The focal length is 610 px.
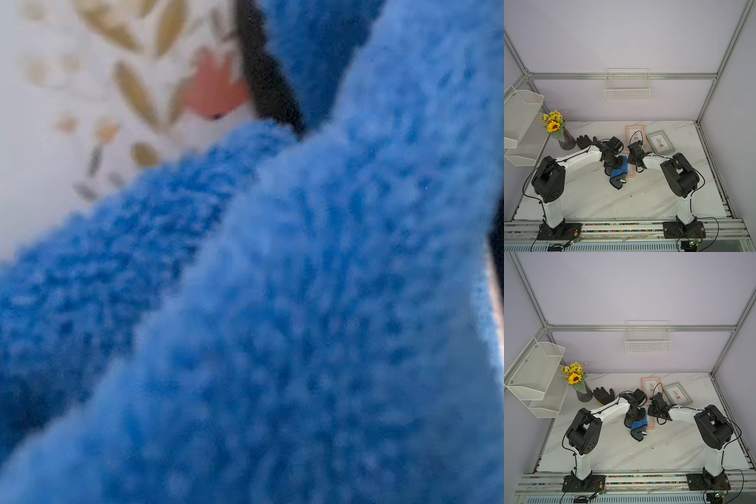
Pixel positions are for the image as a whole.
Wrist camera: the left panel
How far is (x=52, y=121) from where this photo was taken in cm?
10.5

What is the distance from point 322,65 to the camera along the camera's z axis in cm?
9.3

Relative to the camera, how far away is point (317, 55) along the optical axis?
0.093 meters

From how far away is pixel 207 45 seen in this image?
0.108 m

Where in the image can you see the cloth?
(196, 412)

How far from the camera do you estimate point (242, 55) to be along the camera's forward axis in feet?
0.349

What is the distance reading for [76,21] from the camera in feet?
0.334
